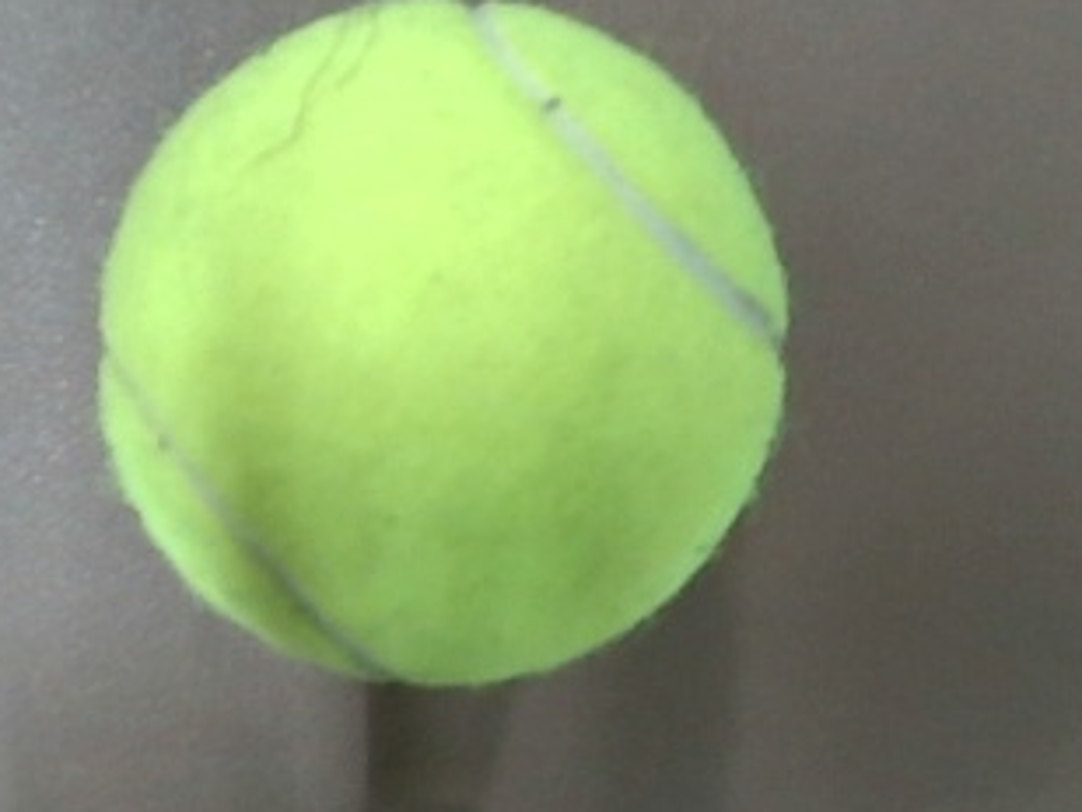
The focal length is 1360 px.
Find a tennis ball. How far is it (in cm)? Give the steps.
Pixel: (449, 299)
Opposite edges: (444, 1), (444, 684)
Apparent size = 684 - 1 = 683 px
Real size ≈ 6.0 cm
Depth = focal length · real size / apparent size = 1360 · 6.0 / 683 = 11.9 cm
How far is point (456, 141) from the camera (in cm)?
11.1
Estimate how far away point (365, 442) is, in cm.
11.2
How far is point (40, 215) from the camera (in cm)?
15.7
